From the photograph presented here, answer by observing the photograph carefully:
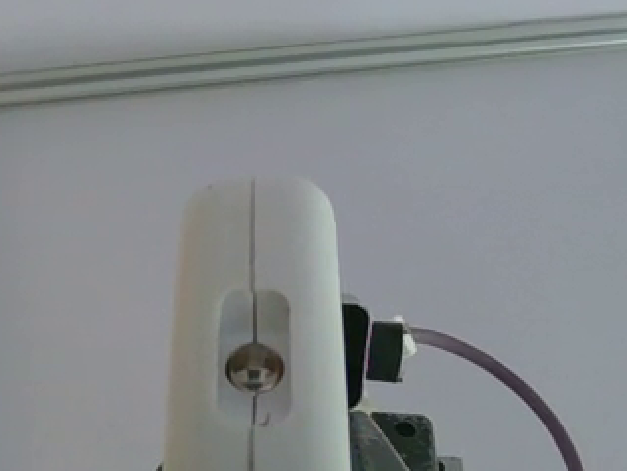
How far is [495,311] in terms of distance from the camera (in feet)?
3.05

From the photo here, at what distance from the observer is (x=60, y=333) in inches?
34.44

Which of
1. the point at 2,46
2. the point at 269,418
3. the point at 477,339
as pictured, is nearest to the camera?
the point at 269,418

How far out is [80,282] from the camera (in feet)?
2.92

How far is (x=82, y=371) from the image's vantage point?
86.7 centimetres

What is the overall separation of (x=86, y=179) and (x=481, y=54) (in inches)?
18.23

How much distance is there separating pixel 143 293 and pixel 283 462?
0.84 m

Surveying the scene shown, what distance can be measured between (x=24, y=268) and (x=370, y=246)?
1.209 ft

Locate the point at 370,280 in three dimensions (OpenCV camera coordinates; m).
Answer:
(0.060, 0.049, 0.923)

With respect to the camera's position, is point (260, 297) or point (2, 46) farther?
point (2, 46)

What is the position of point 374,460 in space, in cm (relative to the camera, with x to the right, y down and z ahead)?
(0.9, 3.3, 12.3)

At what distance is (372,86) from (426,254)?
0.20 metres

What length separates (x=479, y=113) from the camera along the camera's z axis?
0.99 metres

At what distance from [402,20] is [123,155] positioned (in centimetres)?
33.4

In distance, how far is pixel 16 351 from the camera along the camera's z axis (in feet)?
2.84

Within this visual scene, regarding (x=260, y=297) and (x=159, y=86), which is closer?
(x=260, y=297)

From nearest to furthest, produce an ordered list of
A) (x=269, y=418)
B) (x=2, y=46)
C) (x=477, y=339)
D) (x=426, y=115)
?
1. (x=269, y=418)
2. (x=2, y=46)
3. (x=477, y=339)
4. (x=426, y=115)

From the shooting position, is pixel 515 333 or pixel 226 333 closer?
pixel 226 333

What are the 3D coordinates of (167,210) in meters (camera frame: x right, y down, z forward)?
(-0.158, -0.025, 0.921)

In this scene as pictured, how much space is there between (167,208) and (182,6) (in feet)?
0.68

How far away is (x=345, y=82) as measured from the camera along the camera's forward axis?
0.98 meters

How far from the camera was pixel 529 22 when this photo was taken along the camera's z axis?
994 mm

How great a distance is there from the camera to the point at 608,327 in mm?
936
